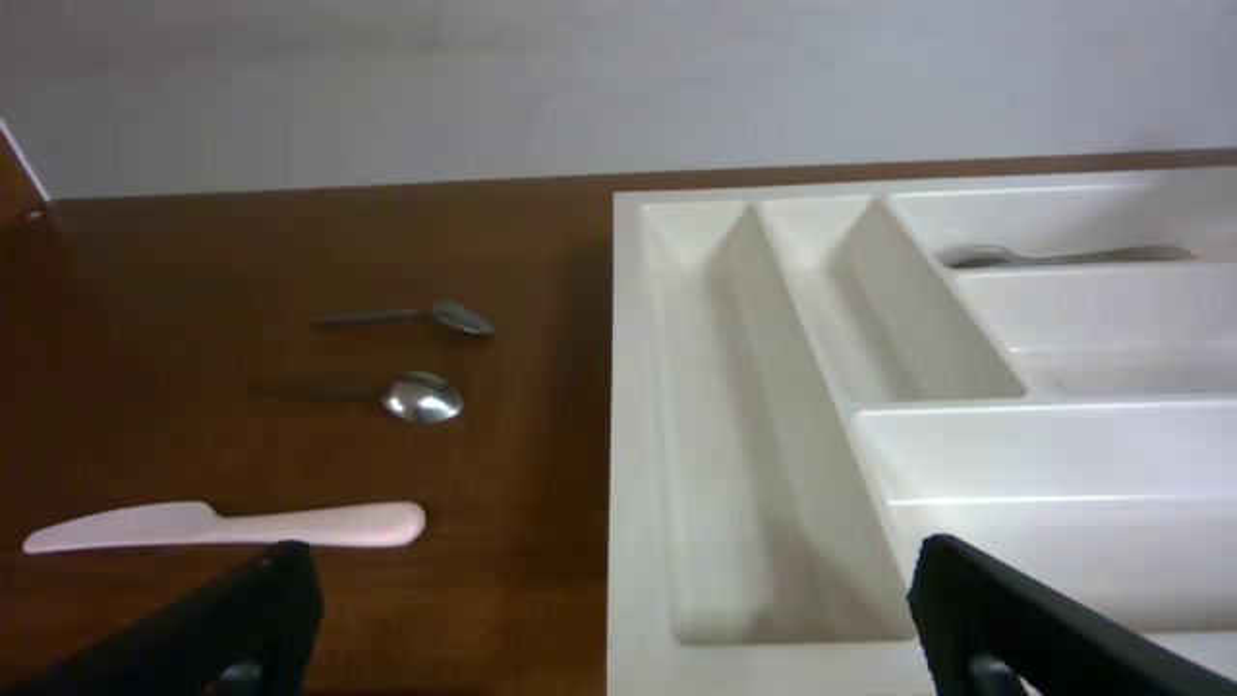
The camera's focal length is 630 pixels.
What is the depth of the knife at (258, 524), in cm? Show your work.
Physical size ≈ 17.5 cm
Opposite edges: (43, 528), (423, 522)
Apparent size = √((423 − 43)² + (528 − 522)²) = 380 px
Depth = focal length × physical size ÷ apparent size = 630 × 17.5 ÷ 380 = 29.0 cm
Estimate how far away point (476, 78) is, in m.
0.529
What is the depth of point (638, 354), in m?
0.276
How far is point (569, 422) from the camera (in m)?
0.324
